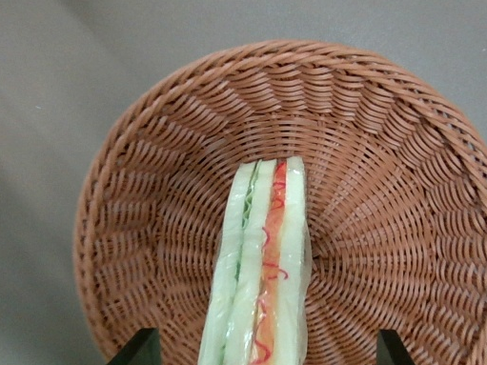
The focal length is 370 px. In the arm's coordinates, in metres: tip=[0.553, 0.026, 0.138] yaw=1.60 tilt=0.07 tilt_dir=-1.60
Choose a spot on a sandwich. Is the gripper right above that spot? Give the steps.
Sandwich: at (261, 288)
Where the gripper would land: (280, 304)
Error right in the image ≈ -0.011 m
Error up in the image ≈ 0.007 m
Image right, in the arm's axes = (cos(yaw), sin(yaw)) = (cos(1.60), sin(1.60)) = (-0.029, 1.000)
Image up, in the arm's axes = (-sin(yaw), cos(yaw)) = (-1.000, -0.029)
Move = error right × image right + error up × image up = -0.011 × (-0.029, 1.000) + 0.007 × (-1.000, -0.029) = (-0.007, -0.011) m
Goal = tip + move = (0.553, 0.026) + (-0.007, -0.011) = (0.546, 0.015) m
Length of the move = √((-0.007)² + (-0.011)²) = 0.013 m
Lined up (within 0.02 m)? 0.013 < 0.02, so yes
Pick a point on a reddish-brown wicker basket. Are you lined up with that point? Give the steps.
Reddish-brown wicker basket: at (401, 231)
Where the gripper would land: (280, 304)
Error right in the image ≈ 0.082 m
Error up in the image ≈ 0.023 m
Image right, in the arm's axes = (cos(yaw), sin(yaw)) = (cos(1.60), sin(1.60)) = (-0.029, 1.000)
Image up, in the arm's axes = (-sin(yaw), cos(yaw)) = (-1.000, -0.029)
Move = error right × image right + error up × image up = 0.082 × (-0.029, 1.000) + 0.023 × (-1.000, -0.029) = (-0.025, 0.081) m
Goal = tip + move = (0.553, 0.026) + (-0.025, 0.081) = (0.528, 0.107) m
Length of the move = √((-0.025)² + 0.081²) = 0.085 m
Lined up (within 0.02 m)? 0.085 ≥ 0.02, so no
